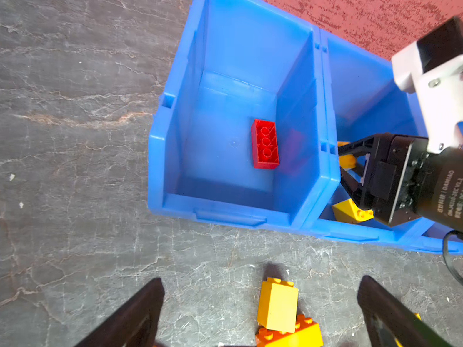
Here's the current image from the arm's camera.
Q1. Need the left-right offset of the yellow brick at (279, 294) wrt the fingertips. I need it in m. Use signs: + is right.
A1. +0.022

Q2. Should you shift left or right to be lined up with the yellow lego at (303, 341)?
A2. right

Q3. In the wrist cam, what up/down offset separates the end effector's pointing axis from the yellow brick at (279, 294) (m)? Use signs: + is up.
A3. -0.115

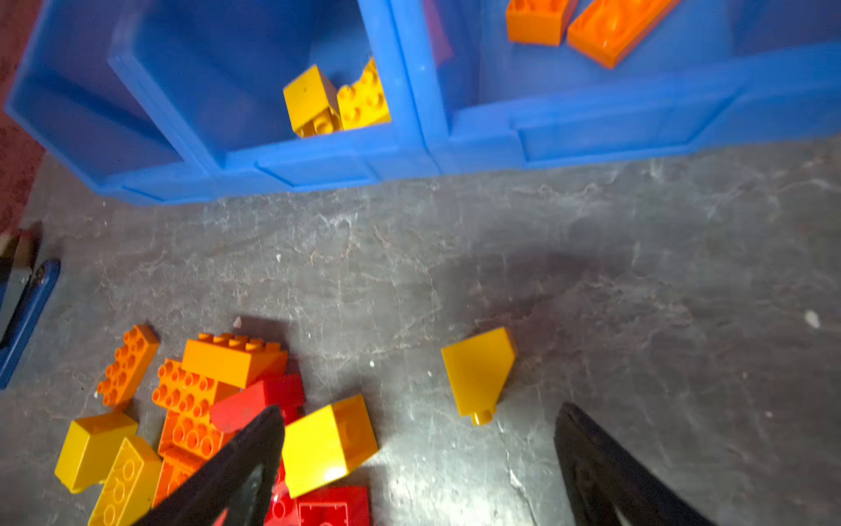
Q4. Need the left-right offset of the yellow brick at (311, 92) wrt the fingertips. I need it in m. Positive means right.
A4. -0.071

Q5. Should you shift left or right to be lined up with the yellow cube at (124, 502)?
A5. left

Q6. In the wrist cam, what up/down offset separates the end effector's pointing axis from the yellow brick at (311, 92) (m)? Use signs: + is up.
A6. +0.090

